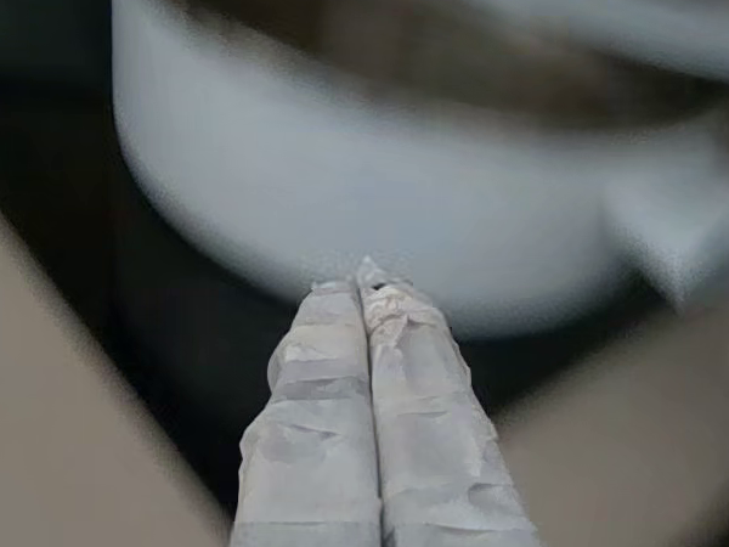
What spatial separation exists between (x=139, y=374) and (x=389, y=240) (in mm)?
117

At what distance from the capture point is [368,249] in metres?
0.33

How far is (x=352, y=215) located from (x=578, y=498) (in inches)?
5.68

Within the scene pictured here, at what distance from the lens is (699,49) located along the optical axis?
13.06 inches

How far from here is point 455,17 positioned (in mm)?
512

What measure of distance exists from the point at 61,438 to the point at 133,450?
28 millimetres

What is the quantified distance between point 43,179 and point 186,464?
18.2 cm

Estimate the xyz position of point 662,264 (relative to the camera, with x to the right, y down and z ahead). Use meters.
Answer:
(0.117, -0.003, 0.320)

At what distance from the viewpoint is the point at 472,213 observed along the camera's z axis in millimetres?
323

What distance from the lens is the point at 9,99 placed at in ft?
1.39

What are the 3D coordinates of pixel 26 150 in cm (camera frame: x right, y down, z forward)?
(-17.6, -6.4, 39.8)

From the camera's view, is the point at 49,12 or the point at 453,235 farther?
the point at 49,12

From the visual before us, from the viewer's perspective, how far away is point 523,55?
19.21 inches

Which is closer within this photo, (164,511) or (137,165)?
(164,511)

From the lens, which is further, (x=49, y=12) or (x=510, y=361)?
(x=49, y=12)

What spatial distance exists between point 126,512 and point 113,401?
0.165 feet

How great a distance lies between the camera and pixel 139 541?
0.26 meters

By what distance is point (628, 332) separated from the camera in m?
0.38

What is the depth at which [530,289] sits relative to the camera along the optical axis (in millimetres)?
363

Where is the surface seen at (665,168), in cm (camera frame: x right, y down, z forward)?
(12.3, -4.3, 33.8)

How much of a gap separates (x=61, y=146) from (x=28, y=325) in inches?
4.83
